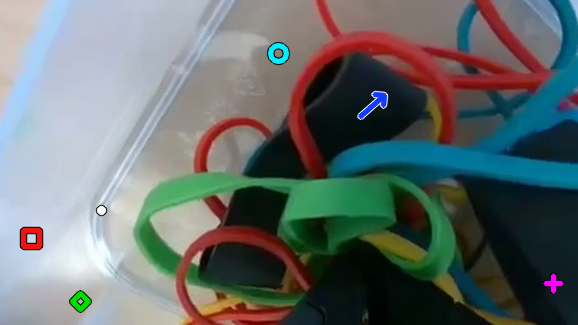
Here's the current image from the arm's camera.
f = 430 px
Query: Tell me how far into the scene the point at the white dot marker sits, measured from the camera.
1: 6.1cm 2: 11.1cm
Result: 2: 11.1cm
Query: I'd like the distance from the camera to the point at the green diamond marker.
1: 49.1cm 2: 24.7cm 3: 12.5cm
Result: 3: 12.5cm
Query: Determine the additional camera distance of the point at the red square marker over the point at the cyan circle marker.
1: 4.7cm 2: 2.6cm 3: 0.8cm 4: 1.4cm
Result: 2: 2.6cm
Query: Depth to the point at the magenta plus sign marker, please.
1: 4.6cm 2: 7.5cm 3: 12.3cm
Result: 2: 7.5cm
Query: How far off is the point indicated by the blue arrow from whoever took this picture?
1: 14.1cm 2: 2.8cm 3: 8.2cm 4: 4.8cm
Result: 3: 8.2cm
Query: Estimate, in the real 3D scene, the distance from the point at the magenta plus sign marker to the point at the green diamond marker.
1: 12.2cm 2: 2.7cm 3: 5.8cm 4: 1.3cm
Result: 1: 12.2cm
